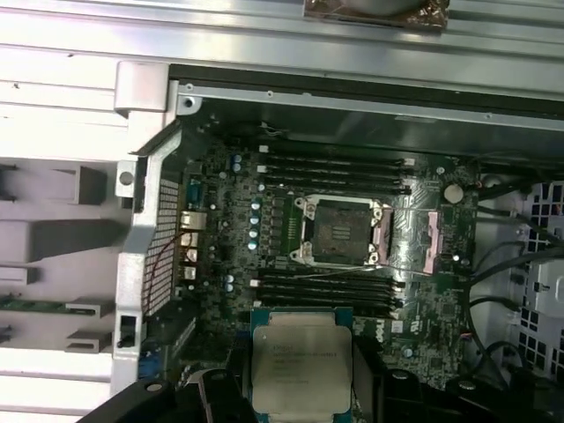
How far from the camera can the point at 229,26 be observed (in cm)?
38.3

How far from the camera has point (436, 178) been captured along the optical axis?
1.213 feet

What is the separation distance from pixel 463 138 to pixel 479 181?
3.63 inches

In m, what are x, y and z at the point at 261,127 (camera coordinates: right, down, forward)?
(-0.018, -0.083, 0.326)

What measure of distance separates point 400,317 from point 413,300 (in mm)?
24

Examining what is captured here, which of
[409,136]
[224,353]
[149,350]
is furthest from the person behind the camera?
[224,353]

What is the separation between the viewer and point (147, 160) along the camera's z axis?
233 mm

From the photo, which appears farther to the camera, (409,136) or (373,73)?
(373,73)

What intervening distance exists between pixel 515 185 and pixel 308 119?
0.264 metres

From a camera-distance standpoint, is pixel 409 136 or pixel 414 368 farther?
pixel 414 368

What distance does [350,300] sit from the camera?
368 millimetres

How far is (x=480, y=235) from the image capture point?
1.261 ft

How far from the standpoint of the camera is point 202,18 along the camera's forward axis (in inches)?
15.06

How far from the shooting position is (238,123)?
0.315m

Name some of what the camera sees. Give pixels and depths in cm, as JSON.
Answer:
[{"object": "socket", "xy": [340, 232], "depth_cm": 36.6}, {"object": "cpu", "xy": [301, 360], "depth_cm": 14.9}]

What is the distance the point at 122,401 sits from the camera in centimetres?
9.4

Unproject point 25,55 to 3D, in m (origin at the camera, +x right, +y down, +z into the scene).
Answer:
(-0.280, -0.178, 0.380)

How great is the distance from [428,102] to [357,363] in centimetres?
16.4
